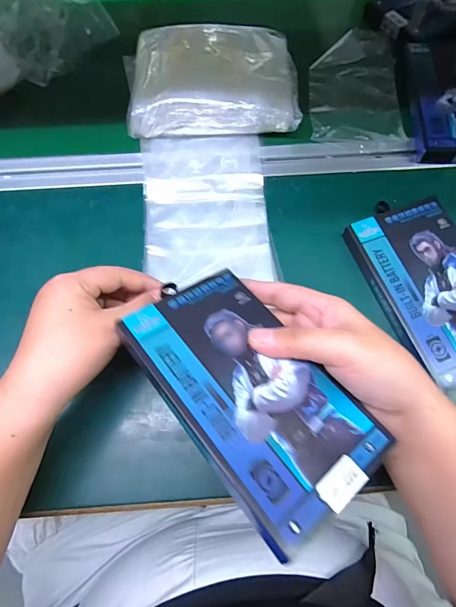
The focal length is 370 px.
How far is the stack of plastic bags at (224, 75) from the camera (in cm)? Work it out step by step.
Edge pixels: (131, 84), (297, 76)
Actual span ≈ 18.0 cm
Apparent span = √((297 − 131)² + (84 − 76)²) = 166 px
Distance = focal length × actual span / apparent span = 370 × 18.0 / 166 = 40.1 cm
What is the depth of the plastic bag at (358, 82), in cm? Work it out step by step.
Edge pixels: (360, 28), (360, 150)
Actual span ≈ 14.1 cm
Apparent span = 150 − 28 = 122 px
Distance = focal length × actual span / apparent span = 370 × 14.1 / 122 = 42.8 cm
